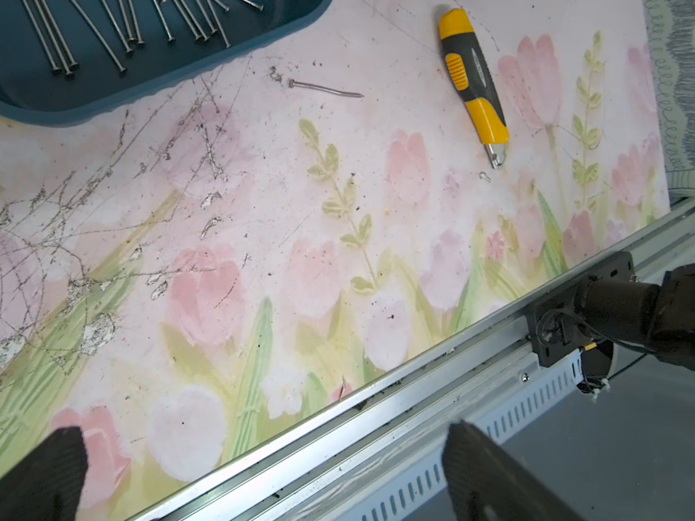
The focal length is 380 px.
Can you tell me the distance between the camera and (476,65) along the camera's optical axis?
394 mm

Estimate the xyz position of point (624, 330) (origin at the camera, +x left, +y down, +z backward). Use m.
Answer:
(-0.282, 0.066, -0.483)

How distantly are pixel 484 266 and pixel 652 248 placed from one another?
325mm

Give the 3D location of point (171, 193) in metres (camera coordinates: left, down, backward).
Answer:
(0.129, -0.046, -0.257)

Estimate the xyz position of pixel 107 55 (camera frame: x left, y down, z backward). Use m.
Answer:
(0.161, -0.129, -0.222)

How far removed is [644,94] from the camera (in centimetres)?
60.9

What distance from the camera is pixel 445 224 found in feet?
1.362

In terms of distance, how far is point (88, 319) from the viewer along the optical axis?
232 mm

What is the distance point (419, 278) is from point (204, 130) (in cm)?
24.1

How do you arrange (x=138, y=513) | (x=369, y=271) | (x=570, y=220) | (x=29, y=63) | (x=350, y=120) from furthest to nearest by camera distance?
(x=570, y=220)
(x=369, y=271)
(x=350, y=120)
(x=138, y=513)
(x=29, y=63)

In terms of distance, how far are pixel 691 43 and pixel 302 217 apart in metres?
0.661

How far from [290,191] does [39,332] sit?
20.4 centimetres

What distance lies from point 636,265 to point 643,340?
0.584ft

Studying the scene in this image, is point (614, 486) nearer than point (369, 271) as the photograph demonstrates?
No

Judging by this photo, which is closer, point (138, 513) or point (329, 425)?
point (138, 513)

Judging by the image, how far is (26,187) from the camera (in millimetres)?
205

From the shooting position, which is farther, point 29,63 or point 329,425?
point 329,425

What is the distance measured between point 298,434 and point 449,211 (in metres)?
0.248

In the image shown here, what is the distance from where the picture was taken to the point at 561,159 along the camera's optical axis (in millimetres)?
515

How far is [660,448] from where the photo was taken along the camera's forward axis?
0.664m

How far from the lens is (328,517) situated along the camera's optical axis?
352mm

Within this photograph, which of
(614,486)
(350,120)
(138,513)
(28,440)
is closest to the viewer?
(28,440)

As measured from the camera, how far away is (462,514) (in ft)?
0.339
